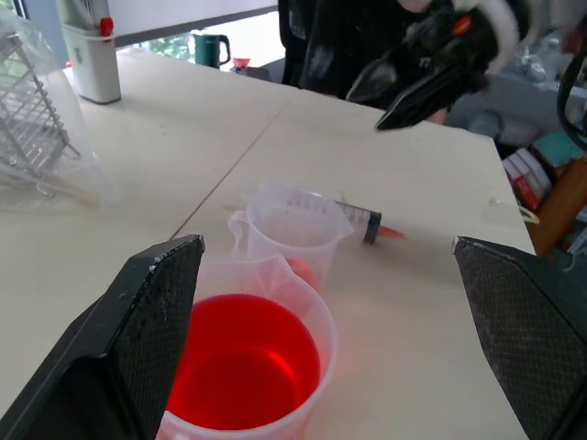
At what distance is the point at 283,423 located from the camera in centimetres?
15.2

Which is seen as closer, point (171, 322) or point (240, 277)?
point (171, 322)

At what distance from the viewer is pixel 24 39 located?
0.980 feet

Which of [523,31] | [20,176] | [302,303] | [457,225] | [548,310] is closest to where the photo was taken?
[548,310]

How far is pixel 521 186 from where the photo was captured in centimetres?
137.4

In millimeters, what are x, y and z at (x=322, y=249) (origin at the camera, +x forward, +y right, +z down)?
(253, 21, 19)

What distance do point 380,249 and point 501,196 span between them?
25.9 cm

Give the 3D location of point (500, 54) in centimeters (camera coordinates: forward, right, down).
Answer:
(25.5, 14.8, -12.1)

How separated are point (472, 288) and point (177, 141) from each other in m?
0.458

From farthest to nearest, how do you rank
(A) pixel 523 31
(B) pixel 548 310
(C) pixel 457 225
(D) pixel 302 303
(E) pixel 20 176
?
1. (C) pixel 457 225
2. (E) pixel 20 176
3. (A) pixel 523 31
4. (D) pixel 302 303
5. (B) pixel 548 310

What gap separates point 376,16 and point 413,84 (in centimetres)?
71.4

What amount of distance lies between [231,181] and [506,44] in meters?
0.297

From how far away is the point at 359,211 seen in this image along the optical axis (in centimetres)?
36.4

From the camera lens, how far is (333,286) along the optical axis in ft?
1.078

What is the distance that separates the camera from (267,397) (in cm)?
21.9

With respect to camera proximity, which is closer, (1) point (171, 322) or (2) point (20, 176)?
(1) point (171, 322)

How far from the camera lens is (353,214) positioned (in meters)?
0.362

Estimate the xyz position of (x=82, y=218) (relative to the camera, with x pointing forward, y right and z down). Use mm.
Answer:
(343, -201, -4)

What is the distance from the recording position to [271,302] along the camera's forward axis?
21.1 centimetres

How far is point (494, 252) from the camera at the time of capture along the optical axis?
8.1cm

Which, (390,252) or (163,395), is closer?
(163,395)

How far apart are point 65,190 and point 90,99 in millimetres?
227

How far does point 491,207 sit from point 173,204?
40.5cm
